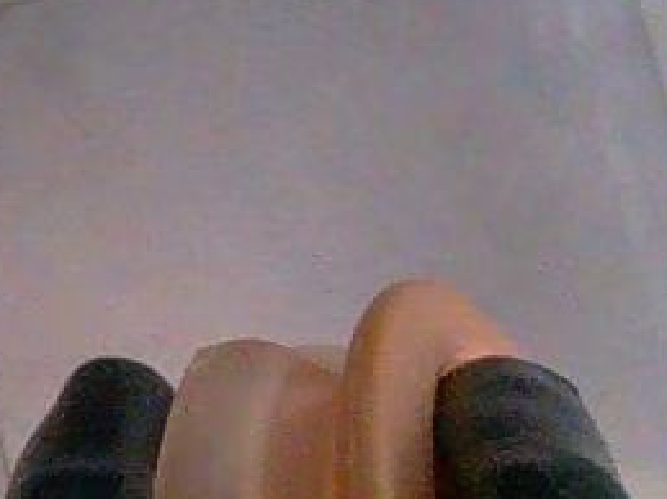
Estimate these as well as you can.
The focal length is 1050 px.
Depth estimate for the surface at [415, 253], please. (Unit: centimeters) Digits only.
72.2

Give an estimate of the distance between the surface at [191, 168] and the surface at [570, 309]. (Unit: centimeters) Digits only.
27.4

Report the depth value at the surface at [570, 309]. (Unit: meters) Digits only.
0.734

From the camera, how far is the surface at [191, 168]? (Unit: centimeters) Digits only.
70.6

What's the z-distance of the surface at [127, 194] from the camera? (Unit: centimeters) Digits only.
69.6

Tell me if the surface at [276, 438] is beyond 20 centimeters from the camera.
no

